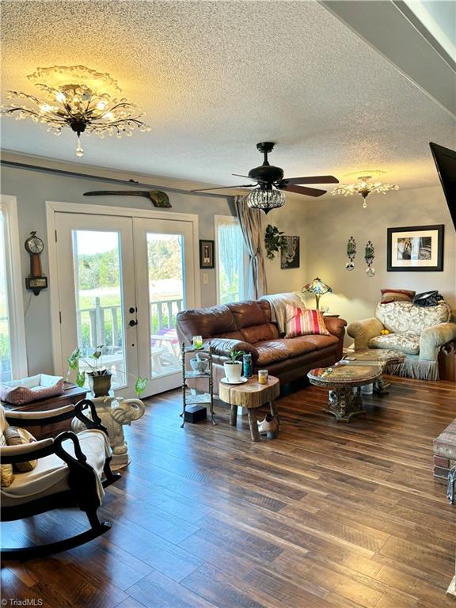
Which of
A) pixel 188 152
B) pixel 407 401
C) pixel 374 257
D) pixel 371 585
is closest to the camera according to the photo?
pixel 371 585

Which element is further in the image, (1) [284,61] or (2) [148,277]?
(2) [148,277]

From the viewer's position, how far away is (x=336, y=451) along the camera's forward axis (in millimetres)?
3557

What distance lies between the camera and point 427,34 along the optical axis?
5.58 feet

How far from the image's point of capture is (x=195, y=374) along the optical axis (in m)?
4.38

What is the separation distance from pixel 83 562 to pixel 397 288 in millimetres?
5899

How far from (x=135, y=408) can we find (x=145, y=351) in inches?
69.5

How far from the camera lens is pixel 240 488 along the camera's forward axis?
3.02 metres

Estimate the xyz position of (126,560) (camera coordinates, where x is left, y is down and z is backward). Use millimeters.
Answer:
(542, 1365, -2297)

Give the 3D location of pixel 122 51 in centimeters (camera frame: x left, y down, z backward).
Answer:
(49, -116, -199)

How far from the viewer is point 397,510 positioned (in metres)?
2.70

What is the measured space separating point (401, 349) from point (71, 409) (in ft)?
14.4

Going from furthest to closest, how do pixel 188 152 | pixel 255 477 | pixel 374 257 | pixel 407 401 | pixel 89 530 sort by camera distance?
pixel 374 257 → pixel 407 401 → pixel 188 152 → pixel 255 477 → pixel 89 530

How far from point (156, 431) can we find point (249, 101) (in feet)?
9.74

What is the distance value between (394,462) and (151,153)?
332 centimetres

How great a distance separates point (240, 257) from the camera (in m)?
6.36

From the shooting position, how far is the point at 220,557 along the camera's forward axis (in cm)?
231

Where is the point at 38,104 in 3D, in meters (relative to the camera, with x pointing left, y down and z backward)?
(1.06, -1.12, -2.41)

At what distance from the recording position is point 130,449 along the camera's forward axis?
3.73m

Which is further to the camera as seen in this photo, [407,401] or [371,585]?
[407,401]

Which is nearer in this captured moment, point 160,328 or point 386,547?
point 386,547

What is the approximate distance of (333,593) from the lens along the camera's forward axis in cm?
204

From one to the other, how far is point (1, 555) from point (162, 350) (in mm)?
3164
